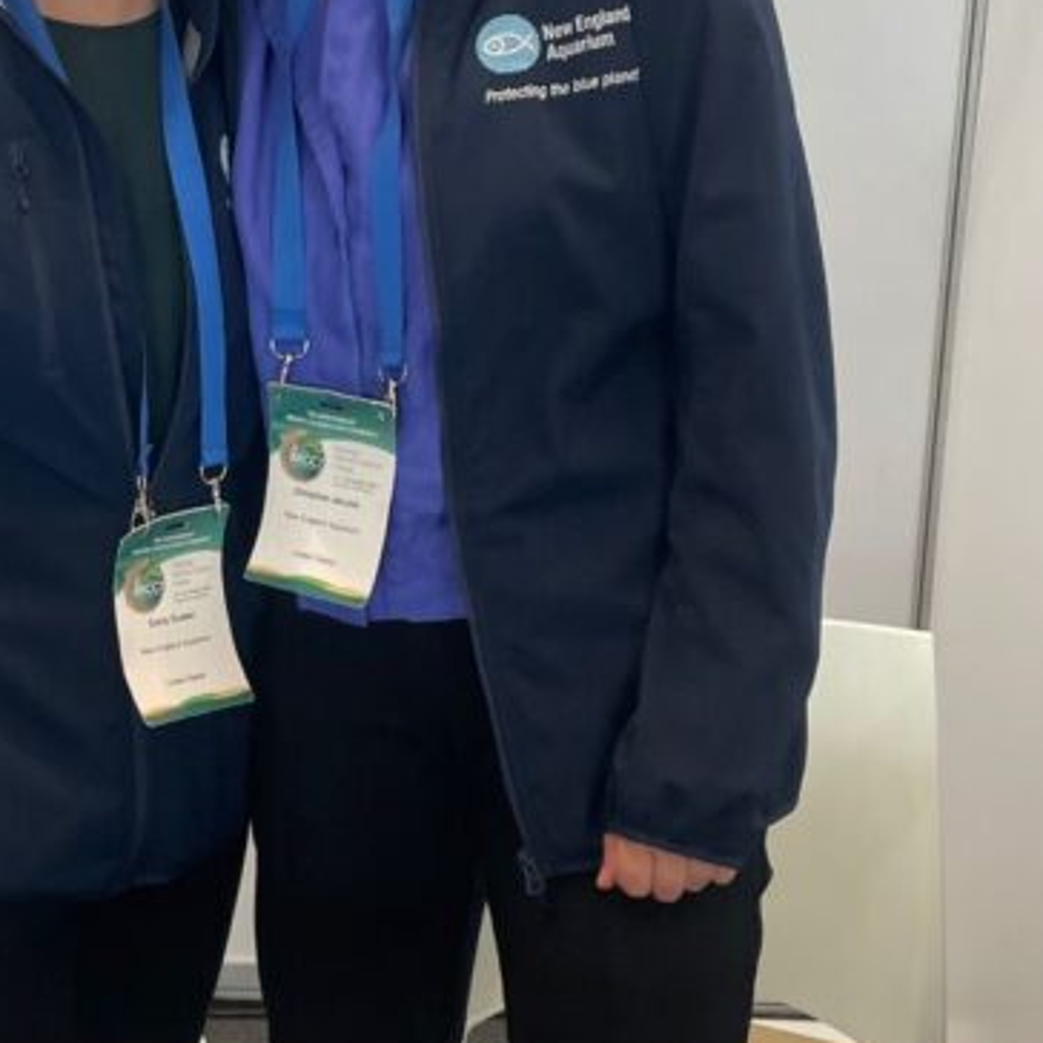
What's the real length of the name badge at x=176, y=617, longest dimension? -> 0.12 metres.
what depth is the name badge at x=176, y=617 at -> 1.48 metres.
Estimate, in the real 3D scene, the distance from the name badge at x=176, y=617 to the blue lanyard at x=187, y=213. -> 0.25 metres.
